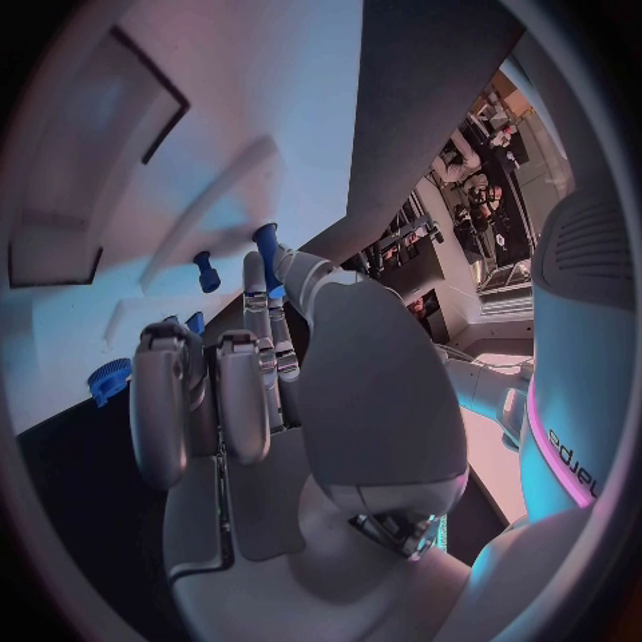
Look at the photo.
Depth estimate for the blue peg at column 265, row 250, please. Report lengths in mm.
Answer: Approx. 125 millimetres.
Pixel column 213, row 305 — depth? Report lengths in mm.
Answer: Approx. 200 millimetres.
What's the range from the camera to pixel column 258, row 166? Report lengths in mm.
Answer: Approx. 75 millimetres.
How far does the camera sit from pixel column 177, row 265? Report lengths in mm.
Answer: Approx. 93 millimetres.
Estimate how far pixel column 332, row 253 lies from pixel column 368, row 183 in the physical scene. Report lengths in mm.
Answer: Approx. 212 millimetres.
Find the real distance, not the image one, between pixel column 177, row 265 and pixel column 323, row 207. Report lengths in mm.
Answer: Approx. 137 millimetres.
From pixel column 234, row 217, how far is the blue peg at column 265, row 250? Report lengths in mm.
Answer: Approx. 33 millimetres.
